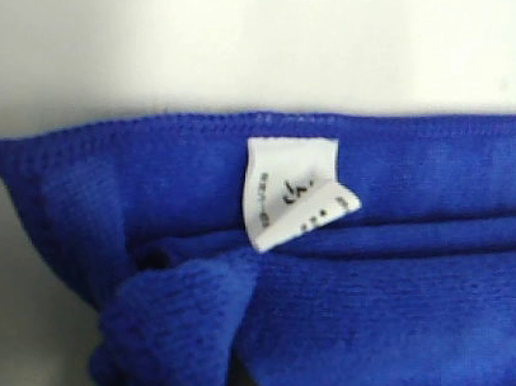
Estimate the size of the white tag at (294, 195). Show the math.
Physical size: about 2.3 cm
Opposite edges: (273, 137), (308, 230)
Size in pixels = sqrt((308 - 273)^2 + (230 - 137)^2) = 99 px
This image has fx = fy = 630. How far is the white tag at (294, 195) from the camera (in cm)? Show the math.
Depth = focal length * physical size / size in pixels = 630 * 2.3 / 99 = 14.6 cm
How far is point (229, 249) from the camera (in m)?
0.139
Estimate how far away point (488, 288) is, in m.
0.167
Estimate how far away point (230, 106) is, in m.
0.143
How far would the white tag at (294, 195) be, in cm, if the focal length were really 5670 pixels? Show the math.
Depth = focal length * physical size / size in pixels = 5670 * 2.3 / 99 = 131.7 cm
